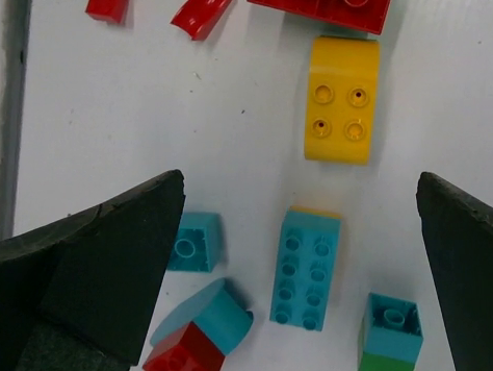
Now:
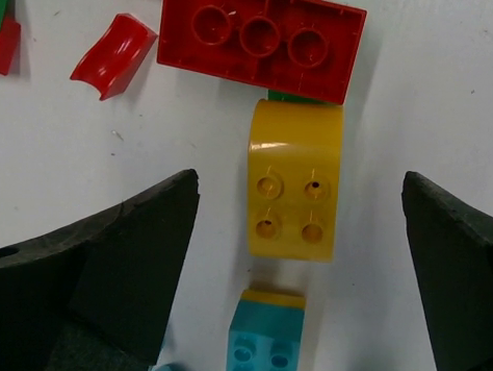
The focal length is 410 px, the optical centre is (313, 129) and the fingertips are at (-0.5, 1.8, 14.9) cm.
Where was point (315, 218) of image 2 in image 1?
[358, 119]
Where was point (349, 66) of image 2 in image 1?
[386, 5]
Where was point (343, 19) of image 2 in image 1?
out of view
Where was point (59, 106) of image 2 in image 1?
[153, 51]
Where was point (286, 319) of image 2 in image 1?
[327, 223]
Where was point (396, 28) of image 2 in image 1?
out of view
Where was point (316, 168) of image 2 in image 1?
[359, 80]
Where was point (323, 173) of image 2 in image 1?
[365, 85]
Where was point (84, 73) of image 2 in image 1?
[179, 21]
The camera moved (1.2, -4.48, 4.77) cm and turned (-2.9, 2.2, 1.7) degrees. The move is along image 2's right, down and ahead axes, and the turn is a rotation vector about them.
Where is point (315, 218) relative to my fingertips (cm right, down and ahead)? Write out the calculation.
In image 1: (358, 119)
Lens distortion: small
Without the rotation = (358, 119) rotated by (2.9, -2.2, -1.7) degrees = (342, 97)
Parallax in y = 97 − 218 = -121 px
Pixels from centre = 97 − 129 = -32 px
Depth = (focal length × move down − pixels from centre × move ahead) / parallax = (410 × (-4.48) − (-32) × 4.77) / (-121) = (-1836.8 − (-152.64)) / (-121) = -1684.16 / (-121) = 13.9 cm
Right of the camera = (x − centre x) × depth / focal length = (315 − 313) × 13.9 / 410 = 0.1 cm
Down from the camera = (y − centre y) × depth / focal length = (218 − 129) × 13.9 / 410 = 3.0 cm
From the fingertips = (right, down, depth) − fingertips = (0.1, 3.0, 13.9) − (-0.5, 1.8, 14.9) = (0.6, 1.2, -1.0) cm
Would closing now pinch that exact spot? yes
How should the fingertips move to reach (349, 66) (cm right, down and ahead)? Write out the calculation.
In image 1: (386, 5)
Lens distortion: small
Without the rotation = (386, 5) rotated by (2.9, -2.2, -1.7) degrees = (367, -19)
Parallax in y = -19 − 66 = -85 px
Pixels from centre = -19 − 129 = -148 px
Depth = (focal length × move down − pixels from centre × move ahead) / parallax = (410 × (-4.48) − (-148) × 4.77) / (-85) = (-1836.8 − (-705.96)) / (-85) = -1130.84 / (-85) = 13.3 cm
Right of the camera = (x − centre x) × depth / focal length = (349 − 313) × 13.3 / 410 = 1.2 cm
Down from the camera = (y − centre y) × depth / focal length = (66 − 129) × 13.3 / 410 = -2.0 cm
From the fingertips = (right, down, depth) − fingertips = (1.2, -2.0, 13.3) − (-0.5, 1.8, 14.9) = (1.7, -3.8, -1.6) cm
Would closing now pinch that exact spot? no
